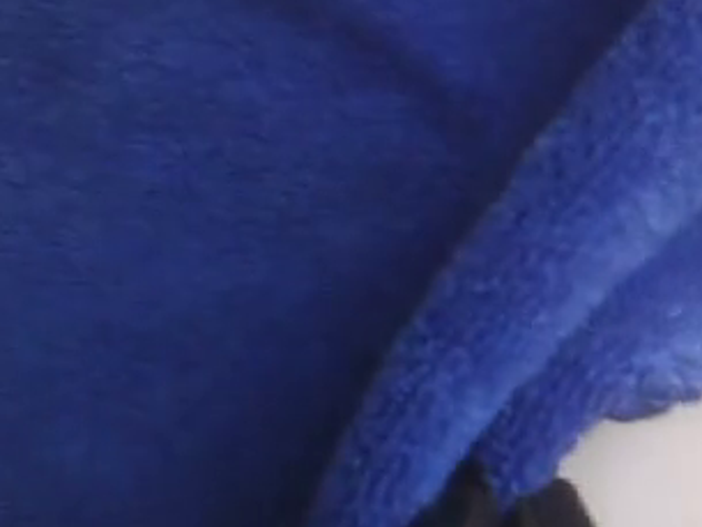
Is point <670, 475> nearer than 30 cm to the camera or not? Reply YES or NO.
YES.
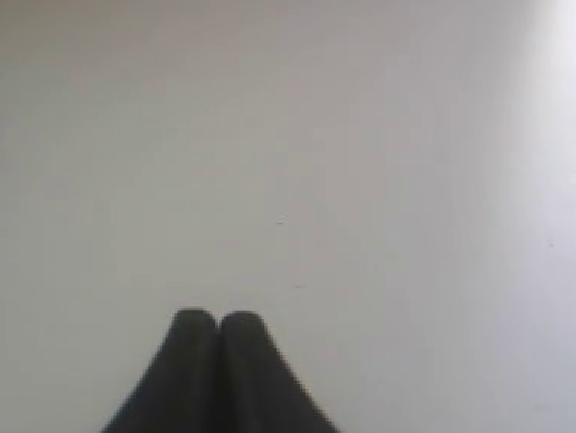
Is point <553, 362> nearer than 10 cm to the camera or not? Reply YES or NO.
NO.
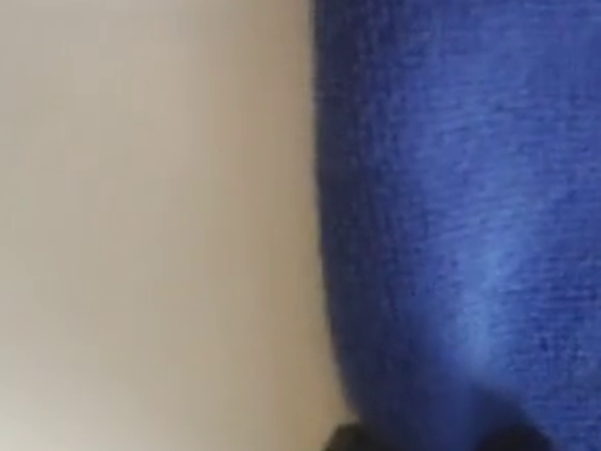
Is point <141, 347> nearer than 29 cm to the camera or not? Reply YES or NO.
YES.
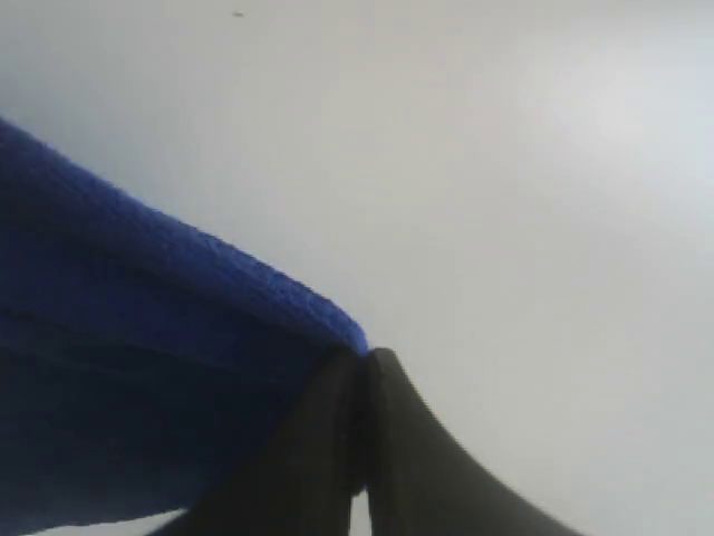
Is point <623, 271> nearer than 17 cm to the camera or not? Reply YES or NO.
NO.
